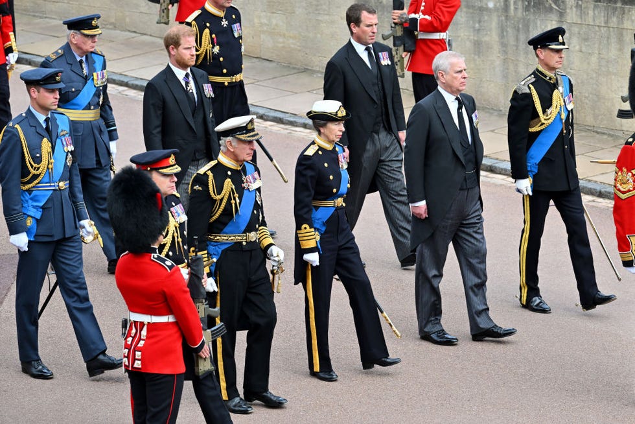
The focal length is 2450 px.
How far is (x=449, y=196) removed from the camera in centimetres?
1762

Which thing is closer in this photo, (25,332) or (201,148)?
(25,332)

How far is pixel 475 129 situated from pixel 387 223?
5614 mm

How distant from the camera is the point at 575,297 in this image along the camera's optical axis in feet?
64.0

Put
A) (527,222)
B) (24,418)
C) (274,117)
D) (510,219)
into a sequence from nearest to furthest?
(24,418)
(527,222)
(510,219)
(274,117)

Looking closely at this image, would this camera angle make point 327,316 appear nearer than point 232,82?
Yes

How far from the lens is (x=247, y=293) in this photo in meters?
15.2

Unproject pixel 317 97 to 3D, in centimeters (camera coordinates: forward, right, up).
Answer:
(3139, 0, 147)

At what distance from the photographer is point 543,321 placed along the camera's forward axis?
18.5 m

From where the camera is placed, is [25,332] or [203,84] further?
[203,84]

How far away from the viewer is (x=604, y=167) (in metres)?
25.4

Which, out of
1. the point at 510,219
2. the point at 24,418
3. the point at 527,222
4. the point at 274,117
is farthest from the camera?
the point at 274,117

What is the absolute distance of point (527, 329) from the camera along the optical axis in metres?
18.2

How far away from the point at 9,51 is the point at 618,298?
8.33m

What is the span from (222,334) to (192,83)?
5590 mm

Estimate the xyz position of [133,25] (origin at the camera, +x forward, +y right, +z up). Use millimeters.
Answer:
(38250, -2871, 2912)

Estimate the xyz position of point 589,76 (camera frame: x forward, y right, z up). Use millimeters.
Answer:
(27812, 3089, 1543)

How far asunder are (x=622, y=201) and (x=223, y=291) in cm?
255

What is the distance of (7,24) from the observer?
25094 millimetres

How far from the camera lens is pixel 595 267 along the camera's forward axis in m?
20.6

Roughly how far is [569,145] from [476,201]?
4.92 ft

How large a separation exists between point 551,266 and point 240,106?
340 cm

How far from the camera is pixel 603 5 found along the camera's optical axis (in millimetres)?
27250
